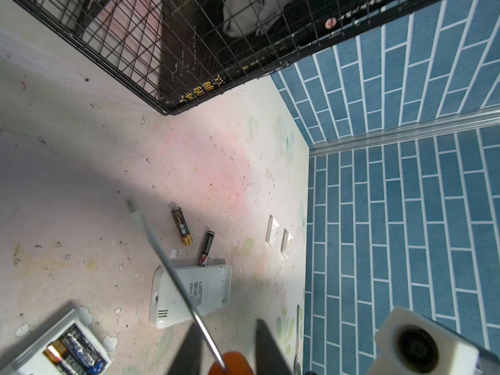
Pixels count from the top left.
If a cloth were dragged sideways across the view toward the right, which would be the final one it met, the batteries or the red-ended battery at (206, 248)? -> The red-ended battery
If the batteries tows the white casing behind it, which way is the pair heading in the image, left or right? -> Left
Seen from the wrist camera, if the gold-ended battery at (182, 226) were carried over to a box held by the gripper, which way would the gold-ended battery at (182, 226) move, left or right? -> Right
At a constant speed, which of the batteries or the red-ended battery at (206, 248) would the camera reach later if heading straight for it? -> The red-ended battery
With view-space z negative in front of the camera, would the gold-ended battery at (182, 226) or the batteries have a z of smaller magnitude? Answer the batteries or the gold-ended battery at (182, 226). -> The batteries
